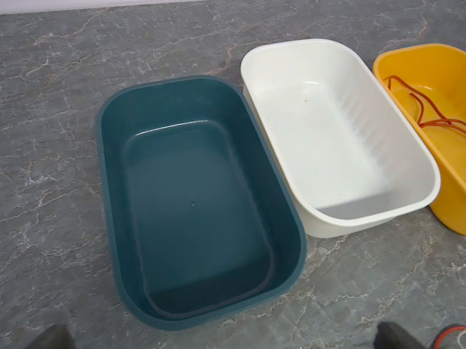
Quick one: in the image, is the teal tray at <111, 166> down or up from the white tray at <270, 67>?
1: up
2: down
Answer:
2
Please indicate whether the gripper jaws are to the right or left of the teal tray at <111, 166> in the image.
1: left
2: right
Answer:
2
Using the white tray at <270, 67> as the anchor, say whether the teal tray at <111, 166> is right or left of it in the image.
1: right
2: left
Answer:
2
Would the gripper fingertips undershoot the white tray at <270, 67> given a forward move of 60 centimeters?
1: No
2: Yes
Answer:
1
